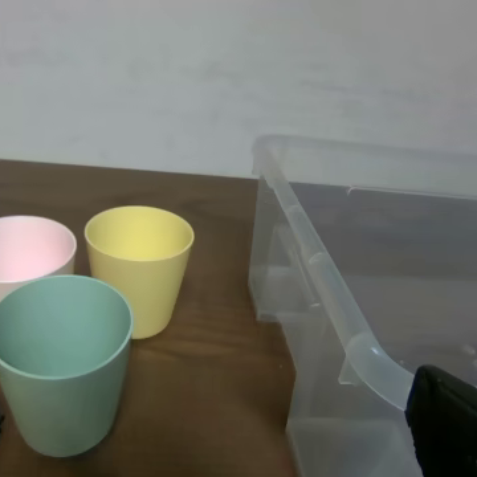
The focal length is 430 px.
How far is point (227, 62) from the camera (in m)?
0.545
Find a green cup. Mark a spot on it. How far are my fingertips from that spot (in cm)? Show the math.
Where the fingertips would meet: pixel (190, 391), depth ~ 9.5 cm
Green cup: pixel (61, 322), depth ~ 26.7 cm
Forward = object depth - fingertip depth = 26.7 - 9.5 = 17.2 cm
Right of the fingertips ~ -8.2 cm
Down from the fingertips ~ 1.8 cm
Straight-line distance = sqrt(forward**2 + right**2 + down**2) = sqrt(17.2**2 + (-8.2)**2 + 1.8**2) = 19.1 cm
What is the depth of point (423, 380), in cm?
8.9
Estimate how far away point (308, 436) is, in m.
0.251
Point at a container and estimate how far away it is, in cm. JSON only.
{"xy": [428, 252], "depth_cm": 42.7}
